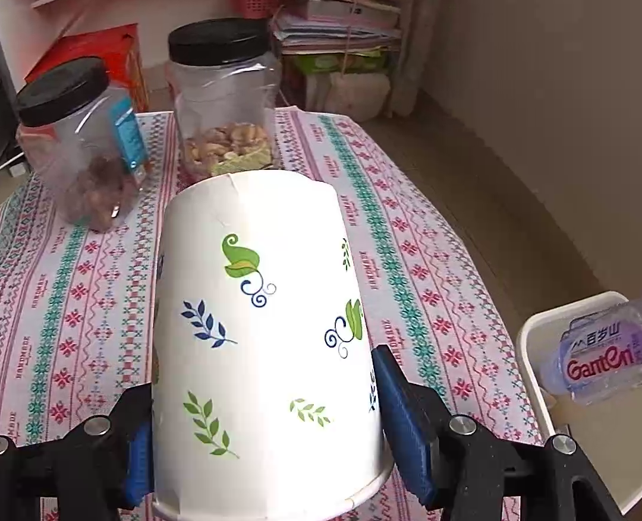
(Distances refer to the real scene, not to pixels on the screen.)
**Question:** What's the length of the vector from point (252, 402) to point (7, 95)?
**Answer:** 129.9 centimetres

**Question:** Point (252, 402) vs point (436, 169), which is nearer the lens?
**Answer:** point (252, 402)

**Question:** How much distance separates the camera from point (7, 95)?
**Answer:** 74.5 centimetres

**Question:** Of point (474, 497) and point (235, 287), which sits deeper in the scene?
**Answer:** point (235, 287)

**Question:** depth of point (318, 386)
**Answer:** 8.1 centimetres

**Question:** what is distance of point (453, 164) to the camera
**Answer:** 91.0 centimetres

**Question:** Estimate the real-world distance between point (474, 497) and point (436, 169).
**Answer:** 91.1 centimetres

